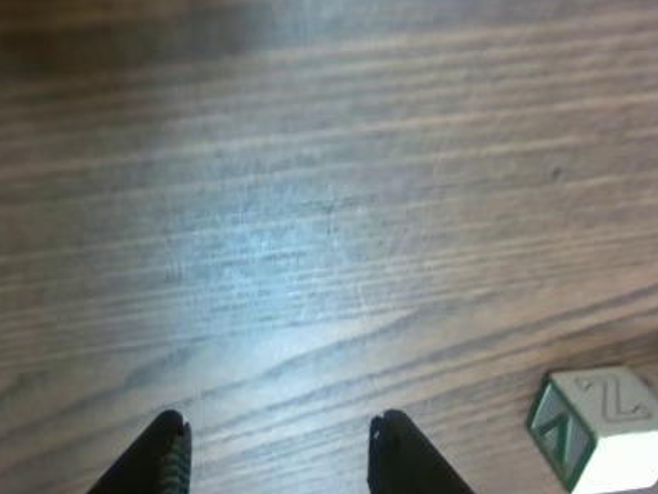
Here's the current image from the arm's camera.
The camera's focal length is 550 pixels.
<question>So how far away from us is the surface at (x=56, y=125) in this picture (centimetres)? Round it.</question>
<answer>12 centimetres</answer>
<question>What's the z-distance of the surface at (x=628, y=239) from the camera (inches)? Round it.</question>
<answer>7 inches</answer>
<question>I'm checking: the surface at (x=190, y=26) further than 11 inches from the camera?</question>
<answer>No</answer>
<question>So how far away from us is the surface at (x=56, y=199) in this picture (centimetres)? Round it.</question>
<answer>13 centimetres</answer>
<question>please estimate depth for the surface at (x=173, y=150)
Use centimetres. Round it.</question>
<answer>13 centimetres</answer>
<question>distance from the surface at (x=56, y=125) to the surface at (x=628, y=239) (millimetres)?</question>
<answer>163 millimetres</answer>
